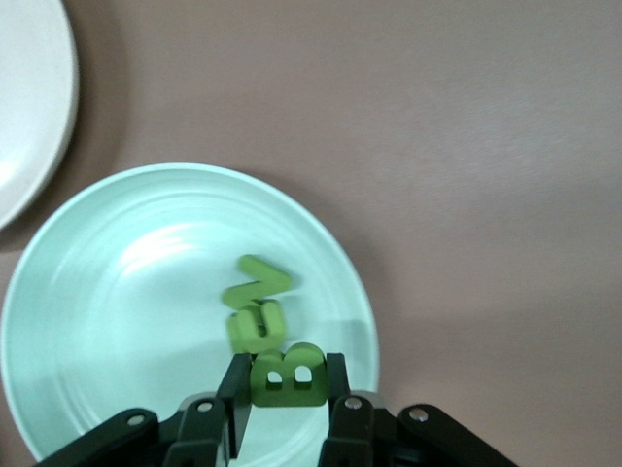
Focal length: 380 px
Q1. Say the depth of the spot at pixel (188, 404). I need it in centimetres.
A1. around 12.5cm

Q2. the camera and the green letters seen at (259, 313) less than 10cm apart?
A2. no

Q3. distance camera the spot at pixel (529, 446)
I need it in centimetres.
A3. around 21.6cm

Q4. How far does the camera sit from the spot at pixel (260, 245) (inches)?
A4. around 8.5in

